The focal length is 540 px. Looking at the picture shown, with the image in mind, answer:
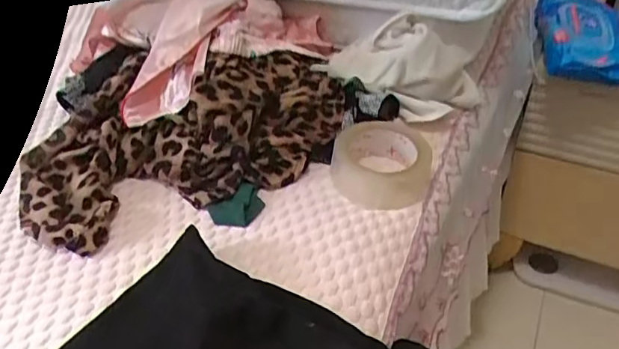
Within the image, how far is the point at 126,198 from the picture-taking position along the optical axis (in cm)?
61.6

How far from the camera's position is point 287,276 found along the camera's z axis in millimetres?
509

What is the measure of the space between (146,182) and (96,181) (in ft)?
0.189

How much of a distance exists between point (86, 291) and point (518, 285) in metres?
0.862

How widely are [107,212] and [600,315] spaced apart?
0.948 m

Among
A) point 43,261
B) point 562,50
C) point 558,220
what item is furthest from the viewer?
point 558,220

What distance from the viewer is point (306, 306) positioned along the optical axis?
18.66 inches

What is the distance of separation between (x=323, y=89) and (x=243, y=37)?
0.117m

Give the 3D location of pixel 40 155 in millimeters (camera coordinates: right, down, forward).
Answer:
(-291, -21, 589)

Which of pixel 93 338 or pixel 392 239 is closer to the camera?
pixel 93 338

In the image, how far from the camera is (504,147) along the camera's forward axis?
2.651 feet

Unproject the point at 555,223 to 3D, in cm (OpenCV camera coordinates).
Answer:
(44.9, 8.9, 99.0)

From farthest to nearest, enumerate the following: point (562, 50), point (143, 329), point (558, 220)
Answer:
point (558, 220), point (562, 50), point (143, 329)

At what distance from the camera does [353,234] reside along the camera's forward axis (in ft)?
1.803

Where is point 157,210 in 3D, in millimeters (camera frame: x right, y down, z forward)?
(-165, 38, 588)

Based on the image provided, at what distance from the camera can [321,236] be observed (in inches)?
21.58

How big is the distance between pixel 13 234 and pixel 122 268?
128 mm

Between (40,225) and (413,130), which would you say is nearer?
(40,225)

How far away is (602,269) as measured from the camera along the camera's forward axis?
3.283ft

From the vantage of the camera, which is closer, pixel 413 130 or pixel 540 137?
pixel 413 130

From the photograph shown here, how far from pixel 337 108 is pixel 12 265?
397 millimetres

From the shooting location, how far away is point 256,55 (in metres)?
0.672

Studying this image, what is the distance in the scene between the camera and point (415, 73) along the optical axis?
0.698 m
